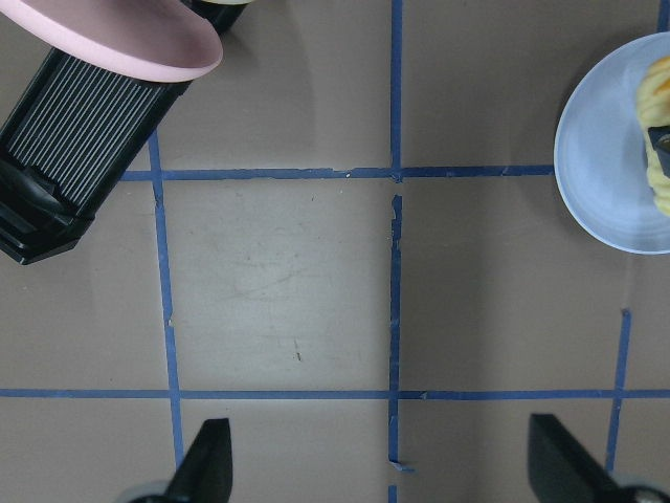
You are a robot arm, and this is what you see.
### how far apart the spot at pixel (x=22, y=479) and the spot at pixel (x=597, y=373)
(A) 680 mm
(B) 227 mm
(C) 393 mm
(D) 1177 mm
A

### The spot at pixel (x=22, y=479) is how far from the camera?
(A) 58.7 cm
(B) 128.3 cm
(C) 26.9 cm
A

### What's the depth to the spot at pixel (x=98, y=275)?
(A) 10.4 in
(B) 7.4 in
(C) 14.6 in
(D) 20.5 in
D

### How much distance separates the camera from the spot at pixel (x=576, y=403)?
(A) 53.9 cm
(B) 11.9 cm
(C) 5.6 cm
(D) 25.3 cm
A

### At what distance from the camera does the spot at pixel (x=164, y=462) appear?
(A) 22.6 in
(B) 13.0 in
A

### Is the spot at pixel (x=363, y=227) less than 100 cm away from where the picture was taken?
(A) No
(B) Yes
B

